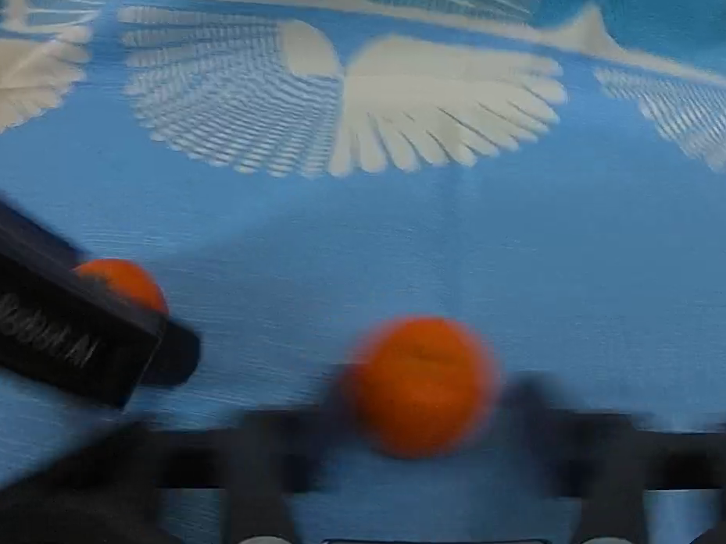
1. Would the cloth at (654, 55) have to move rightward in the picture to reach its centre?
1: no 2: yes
1
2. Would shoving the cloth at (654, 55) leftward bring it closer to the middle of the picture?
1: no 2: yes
2
